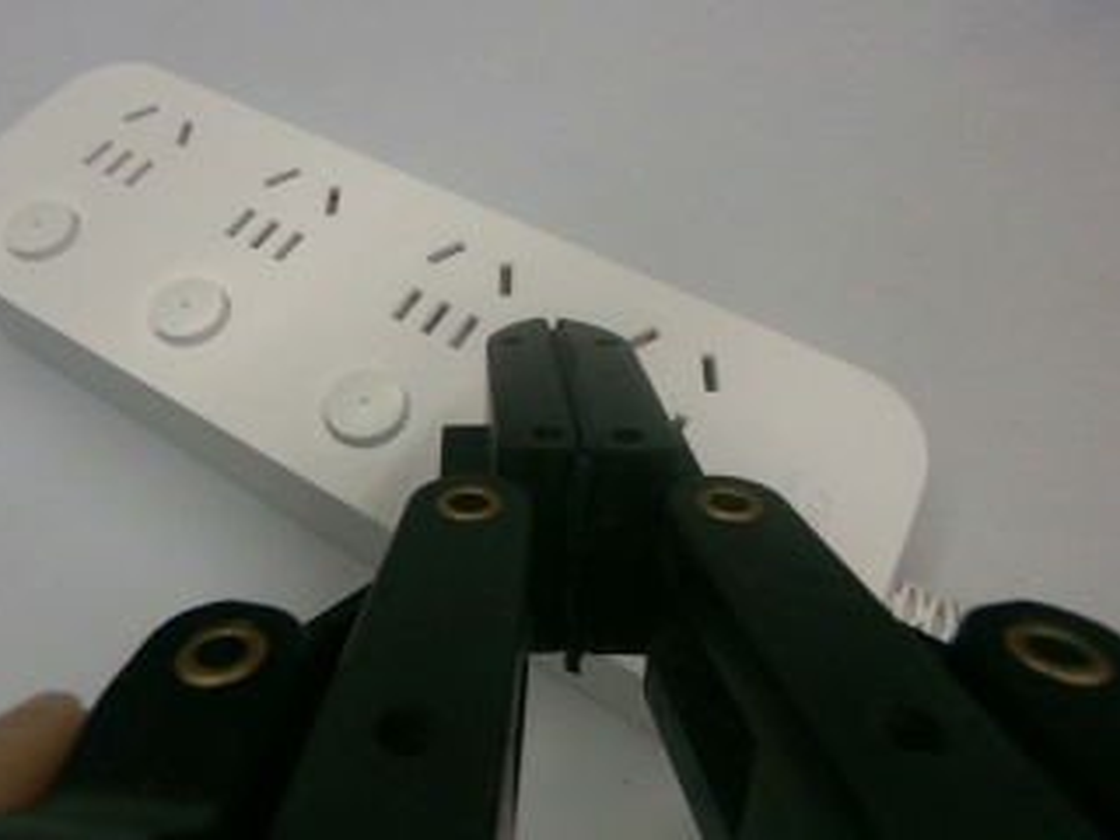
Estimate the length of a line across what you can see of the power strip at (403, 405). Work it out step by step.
Real span ≈ 7.3 cm
Opposite edges: (344, 543), (486, 212)
Span in the image = √((486 - 344)² + (543 - 212)²) = 360 px
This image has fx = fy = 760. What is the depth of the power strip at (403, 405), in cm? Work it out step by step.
Distance from the camera = focal length × real span / span in the image = 760 × 7.3 / 360 = 15.4 cm
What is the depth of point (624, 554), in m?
0.085
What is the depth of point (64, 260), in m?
0.157
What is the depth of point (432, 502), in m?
0.077
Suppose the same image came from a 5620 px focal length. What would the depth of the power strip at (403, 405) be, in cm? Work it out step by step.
Distance from the camera = focal length × real span / span in the image = 5620 × 7.3 / 360 = 114.0 cm
